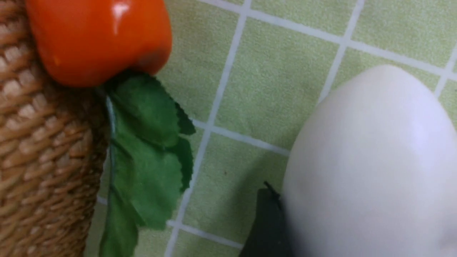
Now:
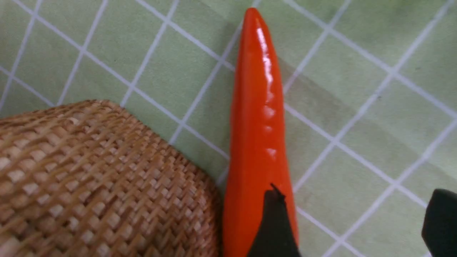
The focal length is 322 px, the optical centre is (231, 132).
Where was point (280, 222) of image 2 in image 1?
on the gripper
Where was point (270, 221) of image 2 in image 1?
on the gripper
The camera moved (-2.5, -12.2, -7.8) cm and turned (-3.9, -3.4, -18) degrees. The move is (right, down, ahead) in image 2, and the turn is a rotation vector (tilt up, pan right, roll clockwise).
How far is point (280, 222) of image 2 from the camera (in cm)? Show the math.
Match in image 1: it moves with the camera, so can't triangulate
Depth ≈ 9.3 cm
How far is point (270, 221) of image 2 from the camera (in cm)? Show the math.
Match in image 1: it moves with the camera, so can't triangulate
Depth ≈ 9.4 cm
